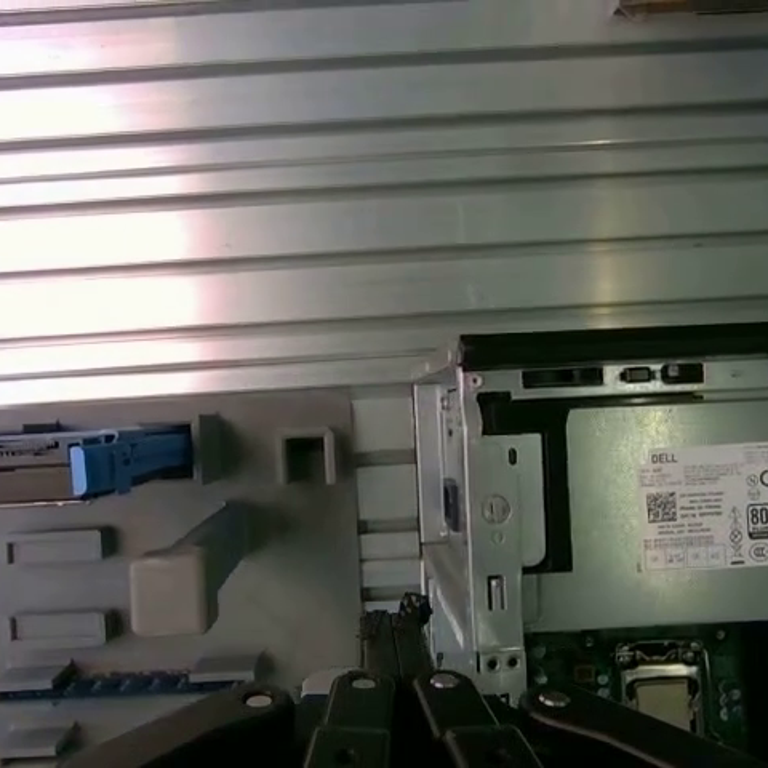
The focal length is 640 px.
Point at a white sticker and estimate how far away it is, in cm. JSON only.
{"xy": [743, 504], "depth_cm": 21.6}
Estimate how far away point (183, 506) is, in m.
0.364
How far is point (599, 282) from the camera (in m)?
0.377
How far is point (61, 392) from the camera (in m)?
0.374
